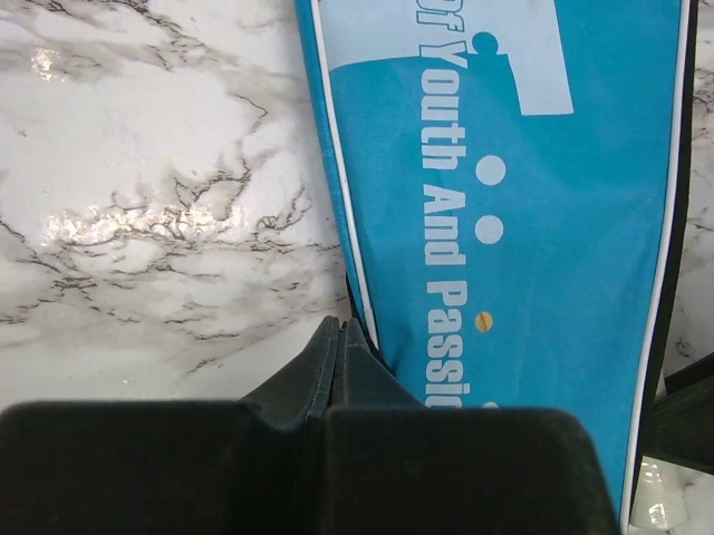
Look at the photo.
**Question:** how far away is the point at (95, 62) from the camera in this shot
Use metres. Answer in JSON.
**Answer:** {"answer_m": 0.171}

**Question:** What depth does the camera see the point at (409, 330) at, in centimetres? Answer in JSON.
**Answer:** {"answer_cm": 17.4}

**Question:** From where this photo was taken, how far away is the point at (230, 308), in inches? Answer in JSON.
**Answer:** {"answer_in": 7.3}

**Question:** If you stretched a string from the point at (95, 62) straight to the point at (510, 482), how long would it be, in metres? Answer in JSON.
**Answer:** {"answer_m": 0.207}

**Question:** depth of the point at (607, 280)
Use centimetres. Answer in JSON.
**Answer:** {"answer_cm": 18.0}

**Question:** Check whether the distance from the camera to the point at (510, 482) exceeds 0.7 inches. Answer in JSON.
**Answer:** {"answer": true}

